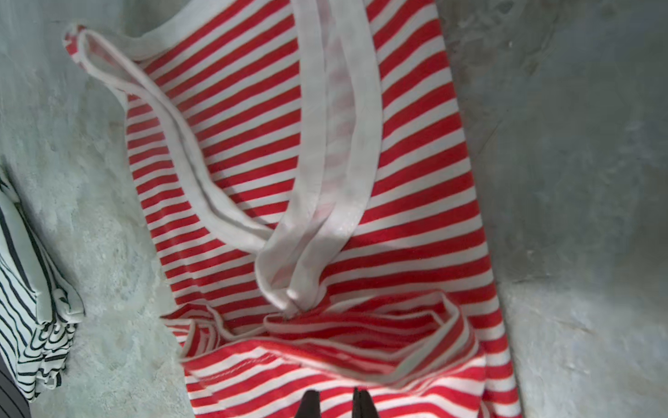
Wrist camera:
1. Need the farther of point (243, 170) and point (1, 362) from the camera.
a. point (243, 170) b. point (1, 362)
b.
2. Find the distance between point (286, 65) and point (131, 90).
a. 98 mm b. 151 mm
a.
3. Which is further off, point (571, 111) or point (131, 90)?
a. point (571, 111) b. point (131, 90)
b.
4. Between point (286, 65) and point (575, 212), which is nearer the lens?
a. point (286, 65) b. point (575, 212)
b.
